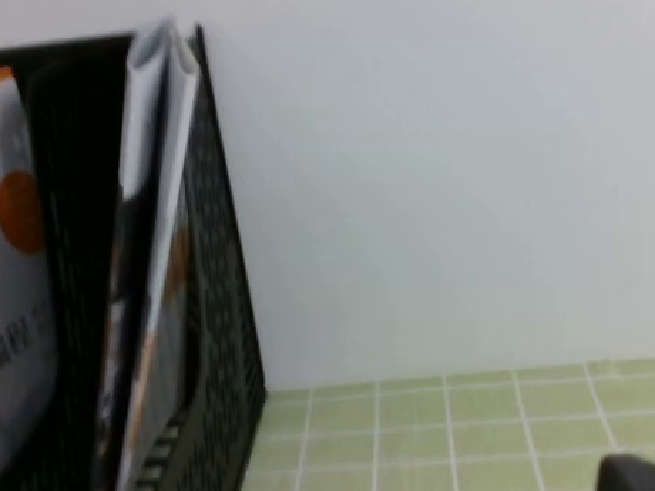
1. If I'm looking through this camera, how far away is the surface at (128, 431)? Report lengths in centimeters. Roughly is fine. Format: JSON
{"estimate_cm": 40}
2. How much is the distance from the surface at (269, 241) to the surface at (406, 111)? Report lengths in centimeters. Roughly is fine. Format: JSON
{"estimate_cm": 13}
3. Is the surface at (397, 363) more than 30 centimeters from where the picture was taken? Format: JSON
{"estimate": true}
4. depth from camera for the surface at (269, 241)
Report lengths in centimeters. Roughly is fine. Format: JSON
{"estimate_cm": 60}
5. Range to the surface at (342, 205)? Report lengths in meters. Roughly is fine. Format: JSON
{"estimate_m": 0.58}
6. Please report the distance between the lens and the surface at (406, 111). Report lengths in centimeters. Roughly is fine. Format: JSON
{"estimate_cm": 56}
